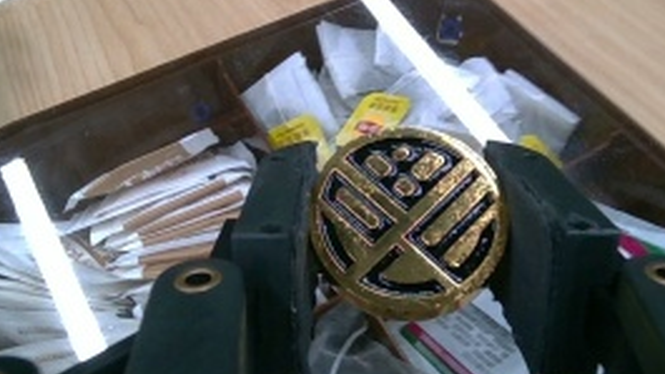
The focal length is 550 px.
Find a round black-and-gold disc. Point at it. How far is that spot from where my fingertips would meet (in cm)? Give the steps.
Where the fingertips would meet: pixel (396, 177), depth ≈ 11.2 cm
Round black-and-gold disc: pixel (407, 234), depth ≈ 8.7 cm
Forward = object depth - fingertip depth = 8.7 - 11.2 = -2.5 cm
Right of the fingertips ≈ 0.0 cm
Down from the fingertips ≈ 0.8 cm
Straight-line distance = sqrt(forward^2 + right^2 + down^2) = sqrt((-2.5)^2 + 0.0^2 + 0.8^2) = 2.6 cm
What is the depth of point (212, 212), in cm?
21.7
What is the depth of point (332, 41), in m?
0.262
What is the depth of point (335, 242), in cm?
8.7
